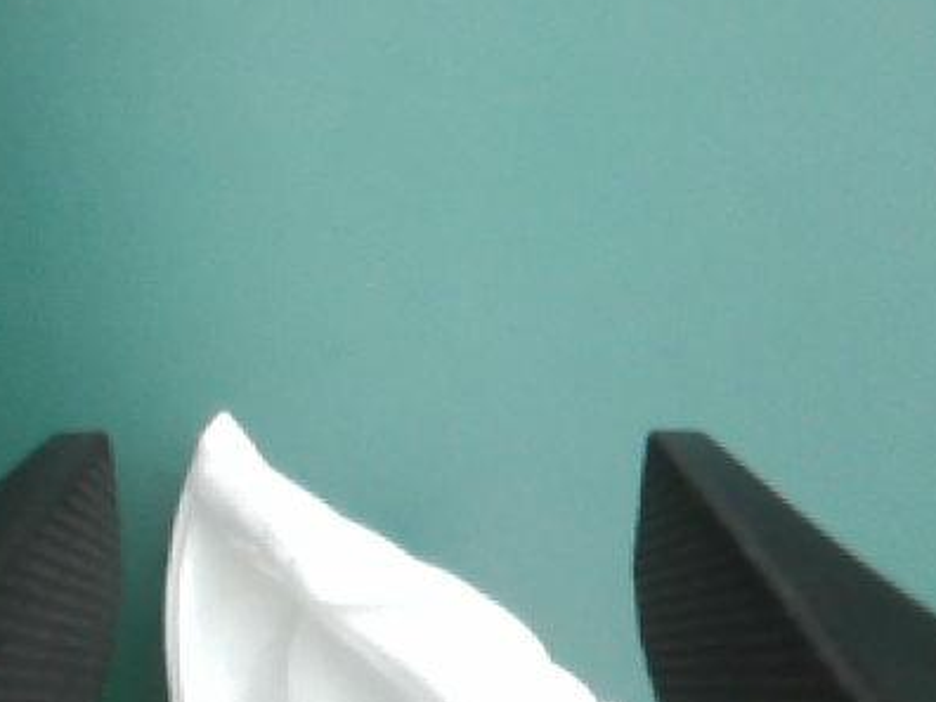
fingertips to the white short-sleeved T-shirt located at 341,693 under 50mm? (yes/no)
no
